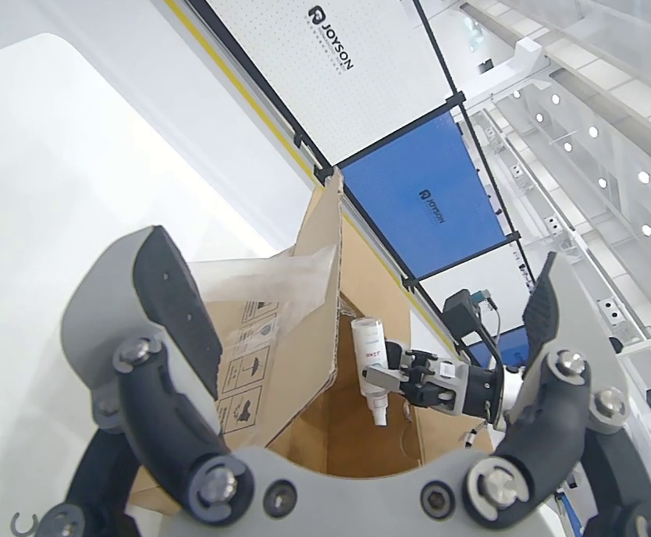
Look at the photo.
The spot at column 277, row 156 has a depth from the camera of 7.7 feet.
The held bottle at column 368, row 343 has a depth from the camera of 1.5 feet.
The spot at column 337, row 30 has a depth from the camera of 6.9 feet.
